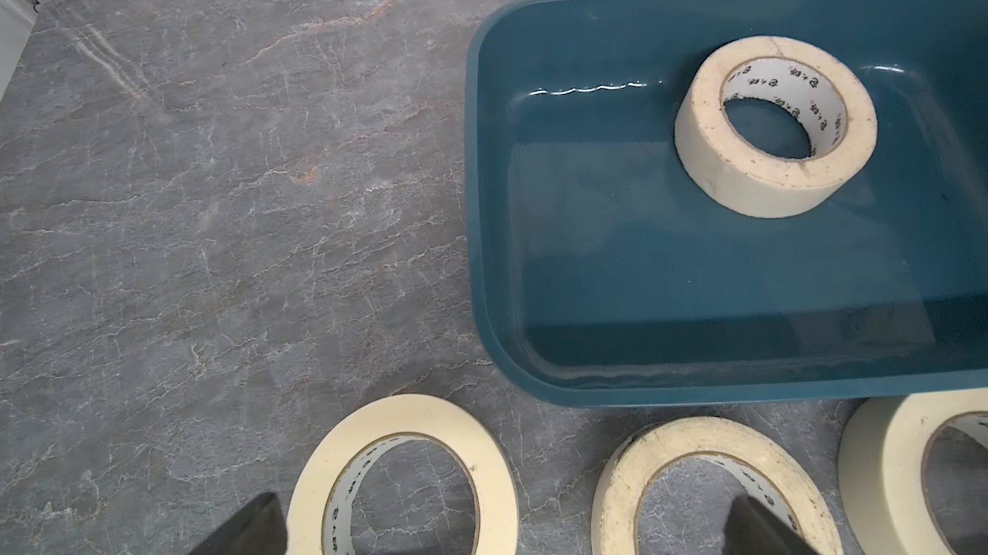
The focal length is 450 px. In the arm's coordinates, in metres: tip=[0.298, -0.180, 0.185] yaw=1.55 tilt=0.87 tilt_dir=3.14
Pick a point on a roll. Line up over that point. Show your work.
Roll: pixel (769, 68)
Going straight down, the gripper lands at: (504, 491)
Offset right in the picture ≈ 0.185 m
Offset up in the picture ≈ 0.250 m
Picture right, in the arm's axes = (cos(yaw), sin(yaw)) = (cos(1.55), sin(1.55)) = (0.021, 1.000)
Picture up, in the arm's axes = (-sin(yaw), cos(yaw)) = (-1.000, 0.021)
Move = offset right × picture right + offset up × picture up = 0.185 × (0.021, 1.000) + 0.250 × (-1.000, 0.021) = (-0.246, 0.190) m
New position = tip + move = (0.298, -0.180) + (-0.246, 0.190) = (0.052, 0.010) m
Length of the move = √((-0.246)² + 0.190²) = 0.311 m
Already lined up (within 0.02 m)? 0.311 ≥ 0.02, so no
